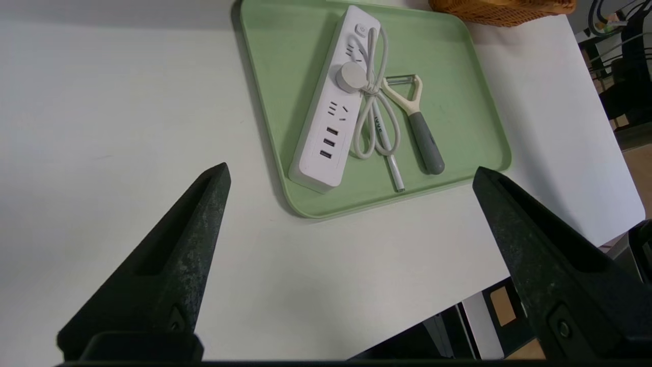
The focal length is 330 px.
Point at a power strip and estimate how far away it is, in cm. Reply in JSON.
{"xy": [329, 125], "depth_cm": 34.4}
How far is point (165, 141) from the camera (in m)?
0.301
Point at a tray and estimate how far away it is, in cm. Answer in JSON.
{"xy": [288, 26], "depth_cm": 39.1}
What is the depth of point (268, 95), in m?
0.357
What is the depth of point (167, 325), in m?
0.071
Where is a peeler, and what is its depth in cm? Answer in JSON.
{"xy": [429, 149], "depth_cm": 41.6}
